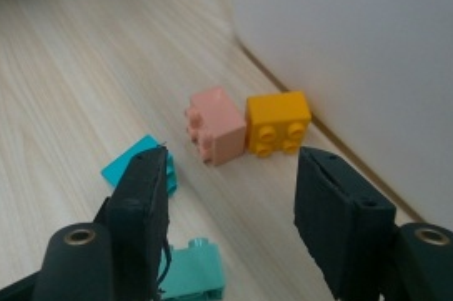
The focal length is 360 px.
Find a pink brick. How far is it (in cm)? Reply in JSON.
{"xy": [215, 118], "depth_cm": 19.2}
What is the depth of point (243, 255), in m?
0.185
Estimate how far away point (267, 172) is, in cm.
20.9
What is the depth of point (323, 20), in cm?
16.7
